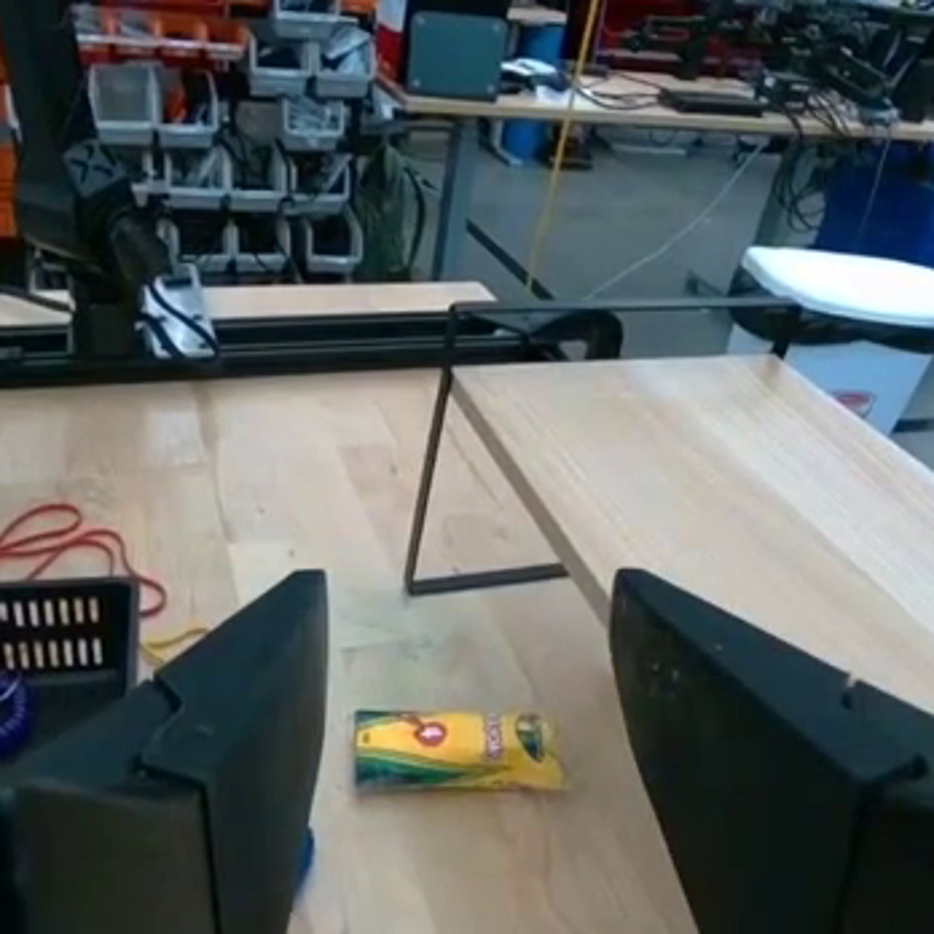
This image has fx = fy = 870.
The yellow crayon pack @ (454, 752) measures 33 millimetres across.
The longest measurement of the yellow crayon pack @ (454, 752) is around 95 millimetres.
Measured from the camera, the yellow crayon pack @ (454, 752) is 395 millimetres away.
